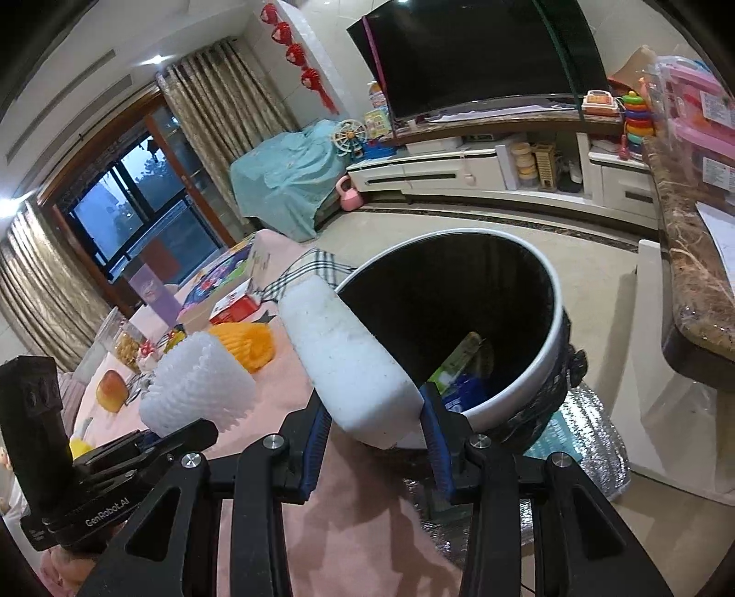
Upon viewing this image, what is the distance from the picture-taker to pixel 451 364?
0.31 meters

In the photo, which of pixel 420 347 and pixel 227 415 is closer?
pixel 227 415

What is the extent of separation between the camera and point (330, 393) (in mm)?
92

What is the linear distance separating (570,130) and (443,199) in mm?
821

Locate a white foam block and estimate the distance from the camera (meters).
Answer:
(349, 363), 0.095 meters

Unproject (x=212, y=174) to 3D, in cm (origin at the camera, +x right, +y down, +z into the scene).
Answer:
(-146.1, -127.5, 202.6)

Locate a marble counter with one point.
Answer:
(689, 257)

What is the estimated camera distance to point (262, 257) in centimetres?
50.8

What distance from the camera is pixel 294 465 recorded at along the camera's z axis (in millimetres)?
69

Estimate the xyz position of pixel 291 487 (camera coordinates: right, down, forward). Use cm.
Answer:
(-2.1, 4.5, 6.2)

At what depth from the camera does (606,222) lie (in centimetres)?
75.0

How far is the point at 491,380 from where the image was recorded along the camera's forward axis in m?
0.27

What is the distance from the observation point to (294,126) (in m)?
2.30

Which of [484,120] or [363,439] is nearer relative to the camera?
[363,439]

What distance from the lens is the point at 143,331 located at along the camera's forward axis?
713 mm

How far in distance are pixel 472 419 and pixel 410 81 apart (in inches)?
62.68

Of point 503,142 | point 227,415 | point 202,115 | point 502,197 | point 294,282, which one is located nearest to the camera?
point 227,415

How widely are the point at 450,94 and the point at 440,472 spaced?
1516 mm

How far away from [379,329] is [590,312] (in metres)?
0.69
